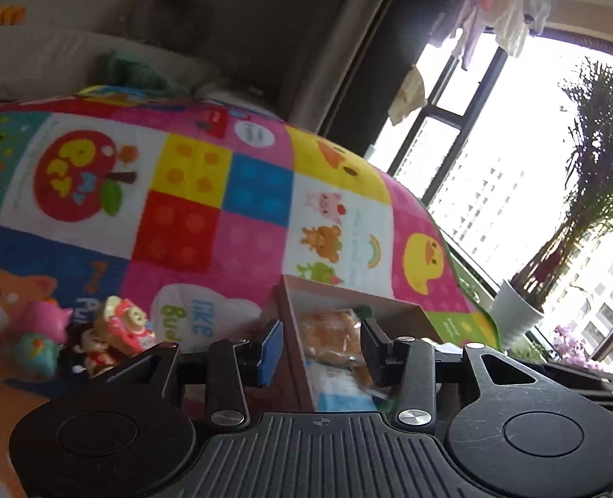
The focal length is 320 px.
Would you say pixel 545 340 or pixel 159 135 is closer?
pixel 159 135

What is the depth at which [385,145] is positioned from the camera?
3458 millimetres

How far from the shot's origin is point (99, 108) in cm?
37.1

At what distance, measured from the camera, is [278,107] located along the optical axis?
91.3 cm

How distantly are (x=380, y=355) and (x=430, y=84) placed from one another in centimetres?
356.6

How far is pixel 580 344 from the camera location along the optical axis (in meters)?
1.04

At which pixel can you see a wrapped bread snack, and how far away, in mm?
(330, 338), 277 mm

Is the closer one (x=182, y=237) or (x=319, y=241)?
(x=182, y=237)

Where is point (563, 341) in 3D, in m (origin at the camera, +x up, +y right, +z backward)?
(-0.444, 1.218, -1.097)

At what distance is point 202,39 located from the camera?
0.92 m

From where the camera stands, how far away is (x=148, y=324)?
0.27m

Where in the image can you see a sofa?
[65,62]

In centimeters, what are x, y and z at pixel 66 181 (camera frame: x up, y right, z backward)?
(8.3, -29.9, -30.5)

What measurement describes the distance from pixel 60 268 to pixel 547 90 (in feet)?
9.27

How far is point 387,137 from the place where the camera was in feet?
11.29

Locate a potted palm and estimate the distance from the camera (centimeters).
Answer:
(574,232), 120.0 centimeters

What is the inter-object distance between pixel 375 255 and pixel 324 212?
0.11 meters

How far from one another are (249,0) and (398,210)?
1023mm

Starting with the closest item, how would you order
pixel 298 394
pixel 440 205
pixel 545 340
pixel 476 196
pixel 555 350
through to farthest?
pixel 298 394, pixel 555 350, pixel 545 340, pixel 476 196, pixel 440 205

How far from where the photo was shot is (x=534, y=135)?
1841mm
